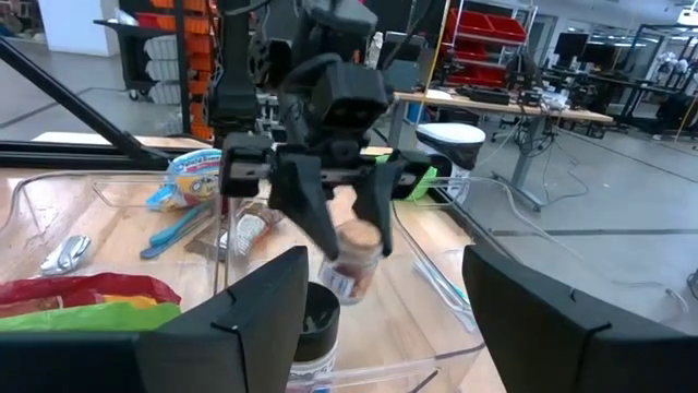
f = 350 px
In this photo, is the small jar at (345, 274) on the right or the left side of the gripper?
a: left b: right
a
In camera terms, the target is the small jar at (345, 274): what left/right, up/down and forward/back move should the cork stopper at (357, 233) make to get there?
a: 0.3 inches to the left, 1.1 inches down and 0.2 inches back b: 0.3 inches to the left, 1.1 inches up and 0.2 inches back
a
